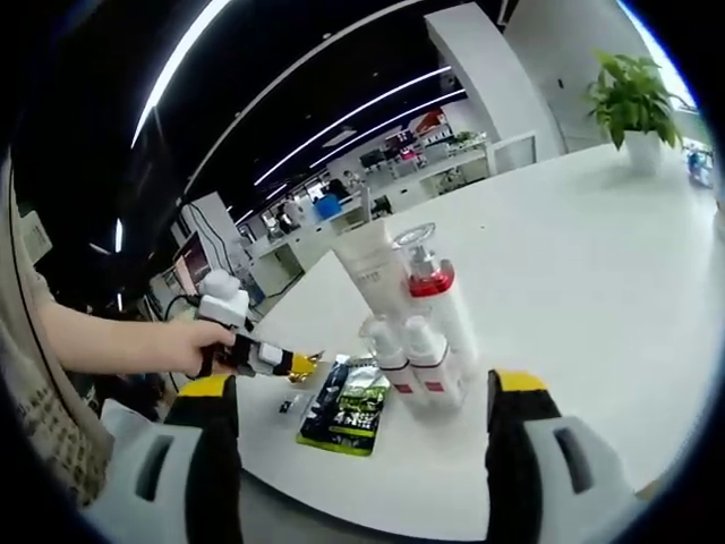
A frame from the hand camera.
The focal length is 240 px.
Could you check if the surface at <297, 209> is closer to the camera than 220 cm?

no

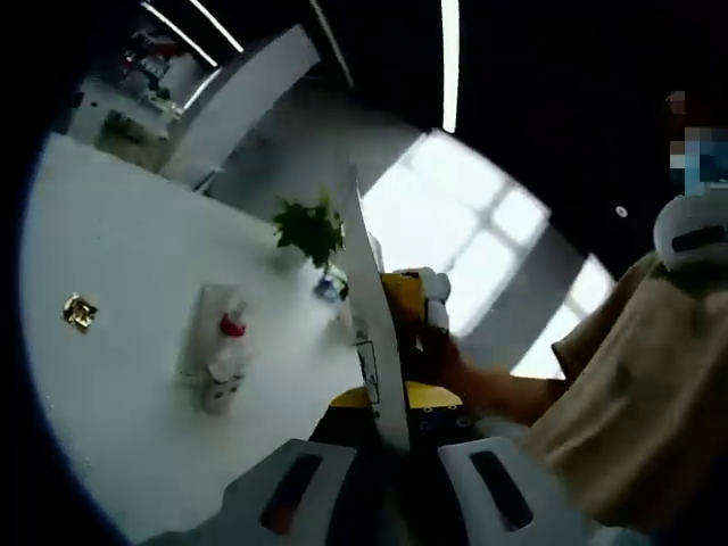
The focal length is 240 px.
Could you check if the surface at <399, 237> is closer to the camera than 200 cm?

no

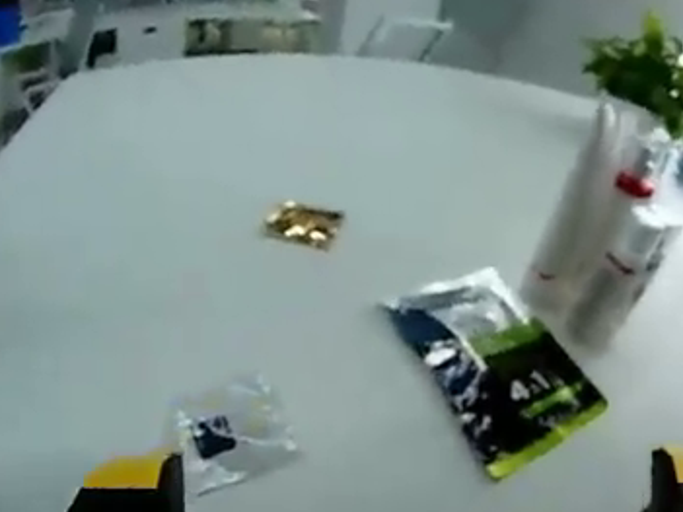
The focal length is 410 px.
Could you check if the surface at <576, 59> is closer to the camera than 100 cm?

no

